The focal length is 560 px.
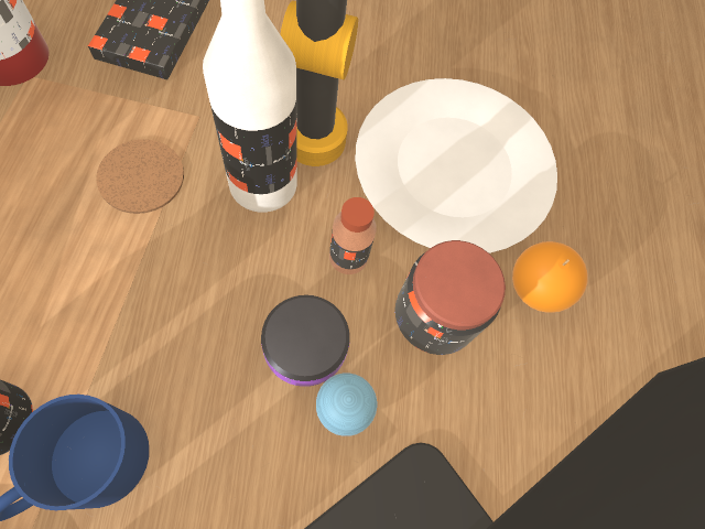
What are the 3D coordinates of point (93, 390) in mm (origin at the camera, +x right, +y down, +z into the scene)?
(-246, 120, 530)

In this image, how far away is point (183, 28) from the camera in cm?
67.7

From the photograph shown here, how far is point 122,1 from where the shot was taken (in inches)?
26.94

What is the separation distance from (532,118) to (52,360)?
0.593 metres

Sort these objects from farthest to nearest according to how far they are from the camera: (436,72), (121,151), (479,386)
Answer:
(436,72)
(121,151)
(479,386)

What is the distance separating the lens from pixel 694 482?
264 mm

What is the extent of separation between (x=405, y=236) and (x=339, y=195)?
0.091 metres

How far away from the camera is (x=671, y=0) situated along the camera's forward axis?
31.63 inches

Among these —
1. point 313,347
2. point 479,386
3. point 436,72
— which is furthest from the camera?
point 436,72

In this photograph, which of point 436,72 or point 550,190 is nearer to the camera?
point 550,190

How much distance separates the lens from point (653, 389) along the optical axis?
45.7 cm

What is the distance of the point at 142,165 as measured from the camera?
2.039ft

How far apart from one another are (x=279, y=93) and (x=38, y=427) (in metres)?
0.338

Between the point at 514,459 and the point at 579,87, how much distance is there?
47.7cm

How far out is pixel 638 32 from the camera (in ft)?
2.537

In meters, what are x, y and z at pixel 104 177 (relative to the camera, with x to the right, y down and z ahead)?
(-0.272, -0.095, 0.612)

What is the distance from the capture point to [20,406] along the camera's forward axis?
0.491m

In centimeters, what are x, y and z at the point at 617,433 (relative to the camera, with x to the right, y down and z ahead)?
(19.8, 12.6, 41.8)

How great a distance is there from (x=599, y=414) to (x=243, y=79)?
464 mm

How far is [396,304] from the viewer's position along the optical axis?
0.579 meters

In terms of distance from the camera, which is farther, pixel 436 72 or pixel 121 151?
pixel 436 72

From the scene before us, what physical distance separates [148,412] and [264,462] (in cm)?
12.0
